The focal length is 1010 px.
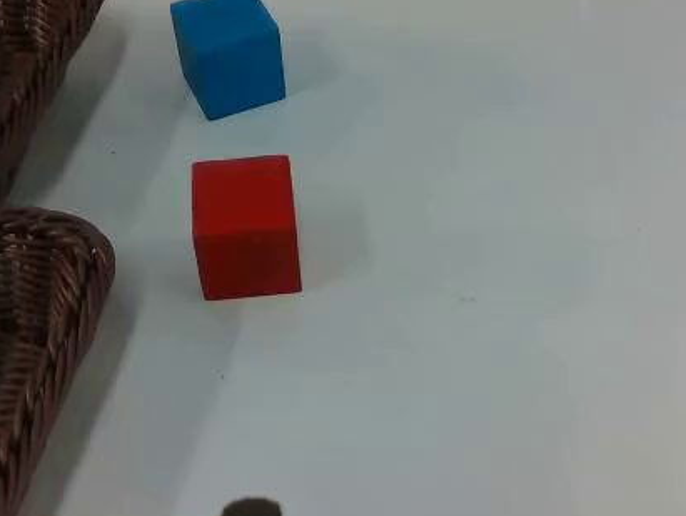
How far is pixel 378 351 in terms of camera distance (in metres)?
0.472

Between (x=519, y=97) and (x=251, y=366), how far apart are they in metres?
0.236

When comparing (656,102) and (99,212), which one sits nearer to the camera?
(99,212)

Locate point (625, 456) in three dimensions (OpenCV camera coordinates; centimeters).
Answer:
(11.9, 8.4, 43.1)

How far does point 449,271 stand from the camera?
0.504 meters

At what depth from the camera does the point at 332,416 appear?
44.9cm

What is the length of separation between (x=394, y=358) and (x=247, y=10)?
0.222 meters

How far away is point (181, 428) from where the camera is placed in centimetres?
44.8

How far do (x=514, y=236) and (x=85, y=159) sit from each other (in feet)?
0.786

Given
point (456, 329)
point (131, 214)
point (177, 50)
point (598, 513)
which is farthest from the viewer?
point (177, 50)

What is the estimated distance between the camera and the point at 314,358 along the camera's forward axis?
471 mm

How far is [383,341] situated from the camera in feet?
1.563

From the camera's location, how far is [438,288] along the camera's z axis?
497 millimetres

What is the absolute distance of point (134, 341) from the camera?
481 millimetres

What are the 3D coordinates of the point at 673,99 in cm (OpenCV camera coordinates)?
(18.6, -8.9, 58.4)

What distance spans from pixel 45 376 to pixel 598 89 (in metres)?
0.359

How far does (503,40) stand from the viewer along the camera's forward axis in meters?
0.625

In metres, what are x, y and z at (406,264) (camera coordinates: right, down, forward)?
(0.032, 0.003, 0.508)

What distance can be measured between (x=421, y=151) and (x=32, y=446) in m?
0.275

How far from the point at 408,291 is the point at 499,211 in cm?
7.3

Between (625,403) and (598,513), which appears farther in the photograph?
(625,403)

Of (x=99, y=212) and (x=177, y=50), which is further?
(x=177, y=50)

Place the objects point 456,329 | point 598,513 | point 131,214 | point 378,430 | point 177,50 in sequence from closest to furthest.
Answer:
point 598,513
point 378,430
point 456,329
point 131,214
point 177,50
